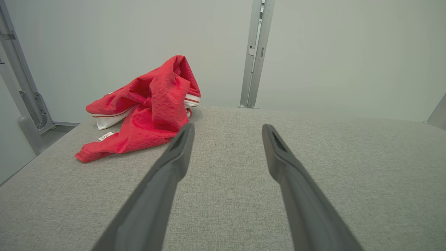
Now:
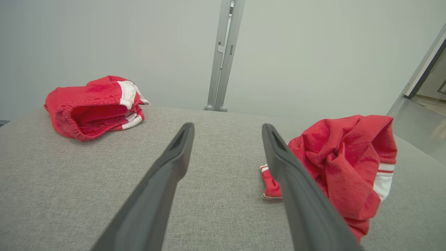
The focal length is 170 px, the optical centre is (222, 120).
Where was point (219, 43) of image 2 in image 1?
[250, 46]
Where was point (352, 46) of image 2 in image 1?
[390, 39]
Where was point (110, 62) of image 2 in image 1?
hidden
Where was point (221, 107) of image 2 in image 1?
[253, 107]
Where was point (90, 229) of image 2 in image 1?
hidden
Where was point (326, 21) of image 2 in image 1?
[358, 16]
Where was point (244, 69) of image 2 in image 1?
[274, 69]
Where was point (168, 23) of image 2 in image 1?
[204, 33]
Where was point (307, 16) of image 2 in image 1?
[338, 13]
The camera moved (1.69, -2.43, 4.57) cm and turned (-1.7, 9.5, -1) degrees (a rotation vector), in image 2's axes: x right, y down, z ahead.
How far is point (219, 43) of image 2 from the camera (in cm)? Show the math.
Same point in image 1: (250, 46)
Lens distortion: small
Without the rotation = (250, 46) rotated by (1.7, -9.5, 1) degrees = (223, 41)
Shift in x = 223 - 219 = 4 px, too small to triangulate
Depth by eye ≈ 63.6 cm
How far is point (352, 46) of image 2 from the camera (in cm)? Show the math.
Same point in image 1: (390, 39)
Lens distortion: too large to triangulate
Depth by eye ≈ 70.5 cm
